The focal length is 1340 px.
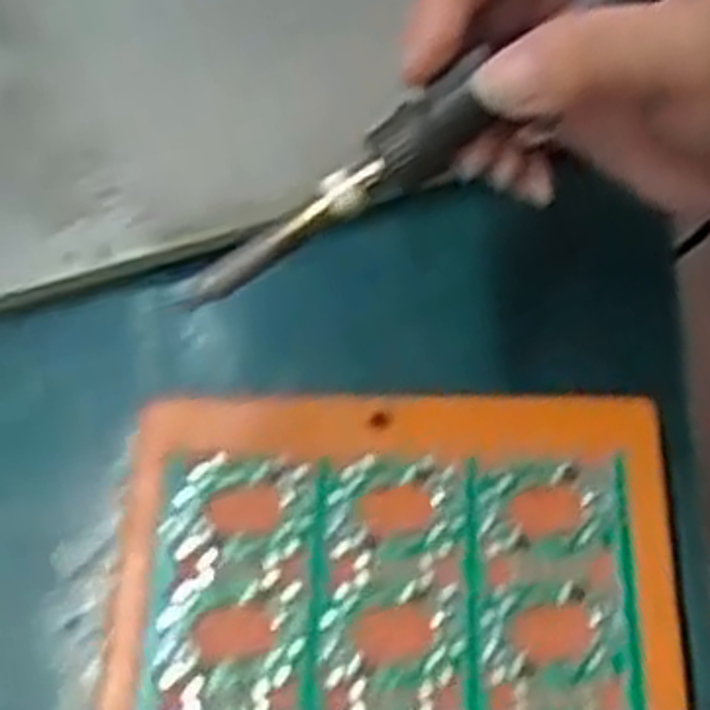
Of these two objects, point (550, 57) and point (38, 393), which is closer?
point (550, 57)

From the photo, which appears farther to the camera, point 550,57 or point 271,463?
point 271,463

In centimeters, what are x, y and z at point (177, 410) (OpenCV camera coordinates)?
(-4.7, 1.5, 36.4)

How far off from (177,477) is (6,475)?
0.06m

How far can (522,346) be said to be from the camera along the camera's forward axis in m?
0.42

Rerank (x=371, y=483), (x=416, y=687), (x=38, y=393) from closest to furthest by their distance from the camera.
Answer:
1. (x=416, y=687)
2. (x=371, y=483)
3. (x=38, y=393)

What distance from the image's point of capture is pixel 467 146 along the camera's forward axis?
34.1cm

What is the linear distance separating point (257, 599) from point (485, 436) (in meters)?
0.08

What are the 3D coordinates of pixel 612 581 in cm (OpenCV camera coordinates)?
(6.5, 5.7, 33.6)

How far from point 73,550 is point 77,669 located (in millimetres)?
36

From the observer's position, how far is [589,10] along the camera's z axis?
330mm

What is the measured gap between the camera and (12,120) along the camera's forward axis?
0.44 meters

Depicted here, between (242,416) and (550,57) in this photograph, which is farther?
(242,416)

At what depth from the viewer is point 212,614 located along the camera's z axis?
334 mm

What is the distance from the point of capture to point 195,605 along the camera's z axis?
1.101 feet

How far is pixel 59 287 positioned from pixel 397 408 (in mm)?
116

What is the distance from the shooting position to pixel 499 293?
16.29 inches

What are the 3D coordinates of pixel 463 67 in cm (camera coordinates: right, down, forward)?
(2.7, -7.2, 33.6)

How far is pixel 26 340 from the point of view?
41.2 cm

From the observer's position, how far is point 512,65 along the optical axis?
325 millimetres

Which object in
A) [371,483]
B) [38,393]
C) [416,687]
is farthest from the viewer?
[38,393]

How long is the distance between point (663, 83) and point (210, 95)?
0.586 feet

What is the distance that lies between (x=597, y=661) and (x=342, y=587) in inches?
2.59
